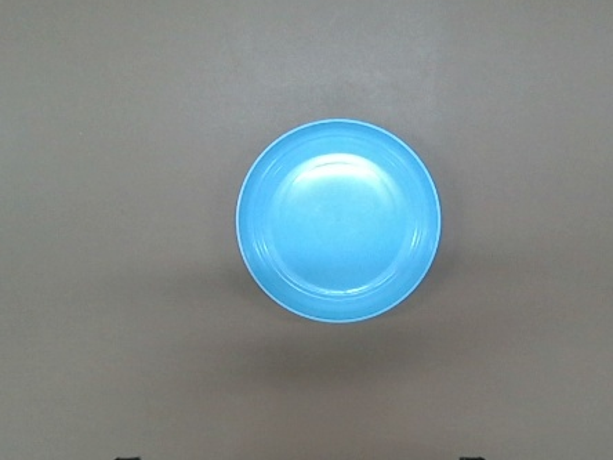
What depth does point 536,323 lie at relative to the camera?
54.4 cm

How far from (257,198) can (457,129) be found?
0.681ft

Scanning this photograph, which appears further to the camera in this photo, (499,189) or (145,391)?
(145,391)

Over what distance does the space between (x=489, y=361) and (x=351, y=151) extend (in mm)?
265

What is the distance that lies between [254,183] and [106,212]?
158 mm

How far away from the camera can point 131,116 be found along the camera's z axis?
0.542 metres

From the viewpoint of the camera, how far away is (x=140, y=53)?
0.534 m

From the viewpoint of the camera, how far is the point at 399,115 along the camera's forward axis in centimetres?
52.7

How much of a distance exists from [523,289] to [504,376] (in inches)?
3.83

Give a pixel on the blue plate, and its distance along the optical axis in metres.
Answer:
(338,218), 0.540 metres

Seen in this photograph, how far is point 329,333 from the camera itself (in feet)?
1.836

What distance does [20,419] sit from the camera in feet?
1.952

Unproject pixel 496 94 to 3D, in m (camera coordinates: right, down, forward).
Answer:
(0.185, -0.131, 0.519)

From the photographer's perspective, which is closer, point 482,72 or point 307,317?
point 482,72

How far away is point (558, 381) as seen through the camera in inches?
21.66

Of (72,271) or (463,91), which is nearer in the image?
(463,91)

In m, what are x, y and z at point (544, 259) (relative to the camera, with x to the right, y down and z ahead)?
(0.245, 0.030, 0.535)

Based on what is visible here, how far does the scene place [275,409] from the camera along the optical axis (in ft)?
1.882
